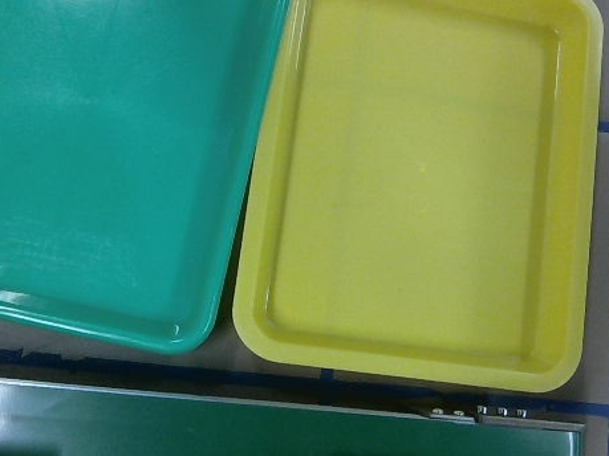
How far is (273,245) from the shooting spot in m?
0.462

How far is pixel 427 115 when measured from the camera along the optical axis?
495mm

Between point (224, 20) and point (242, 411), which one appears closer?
point (242, 411)

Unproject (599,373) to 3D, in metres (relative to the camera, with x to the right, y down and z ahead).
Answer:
(0.236, 0.116, 0.475)

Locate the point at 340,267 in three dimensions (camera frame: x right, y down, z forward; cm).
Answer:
(2.7, 3.0, 46.8)

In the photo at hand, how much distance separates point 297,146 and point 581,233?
228 mm

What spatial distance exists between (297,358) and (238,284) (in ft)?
0.219

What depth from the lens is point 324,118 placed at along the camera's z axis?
0.486 meters

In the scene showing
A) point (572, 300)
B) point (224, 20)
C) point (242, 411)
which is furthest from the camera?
point (224, 20)

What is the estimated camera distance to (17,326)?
44.3 cm

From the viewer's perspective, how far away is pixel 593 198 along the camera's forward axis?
1.635 feet

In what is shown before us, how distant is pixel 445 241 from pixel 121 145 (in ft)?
0.835

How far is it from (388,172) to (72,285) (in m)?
0.247

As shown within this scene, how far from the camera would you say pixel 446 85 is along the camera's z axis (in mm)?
501

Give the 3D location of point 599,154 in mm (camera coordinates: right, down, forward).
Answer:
(246, -62, 505)

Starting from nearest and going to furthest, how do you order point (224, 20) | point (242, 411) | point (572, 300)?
point (242, 411) → point (572, 300) → point (224, 20)

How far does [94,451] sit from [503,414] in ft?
0.854

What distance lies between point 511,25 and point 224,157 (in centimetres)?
26.3

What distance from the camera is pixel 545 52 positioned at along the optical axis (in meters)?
0.514

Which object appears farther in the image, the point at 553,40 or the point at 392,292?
the point at 553,40

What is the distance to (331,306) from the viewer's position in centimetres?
46.2

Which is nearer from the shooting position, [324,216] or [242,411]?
[242,411]

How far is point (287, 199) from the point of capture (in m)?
0.473
